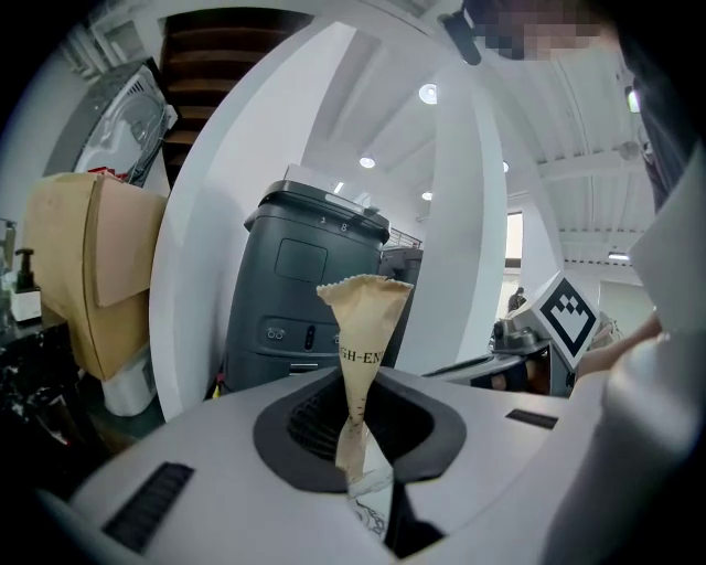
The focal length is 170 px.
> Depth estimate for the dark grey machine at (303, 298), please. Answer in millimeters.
~534 mm
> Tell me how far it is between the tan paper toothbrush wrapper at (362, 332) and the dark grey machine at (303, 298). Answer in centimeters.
~48.0 cm
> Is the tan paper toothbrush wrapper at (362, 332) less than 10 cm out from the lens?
Yes
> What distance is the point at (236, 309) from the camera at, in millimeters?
~488 mm
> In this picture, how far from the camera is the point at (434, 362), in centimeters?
~47.2 cm
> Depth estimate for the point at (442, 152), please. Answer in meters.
~0.576 m
